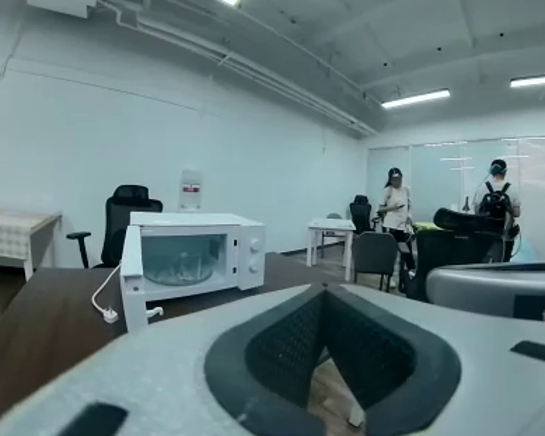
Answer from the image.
Input: what is distance of the spot at pixel (245, 178) to the camera
Output: 312 cm.
Input: Between the spot at pixel (369, 70) and the spot at pixel (294, 86), which is at greater depth?
Output: The spot at pixel (369, 70).
Input: Find the distance between the spot at pixel (334, 37) and the spot at pixel (294, 86).
Output: 113 cm.
Input: Depth comparison between the spot at pixel (208, 48) and the spot at pixel (304, 59): which is farther?
Output: The spot at pixel (304, 59).
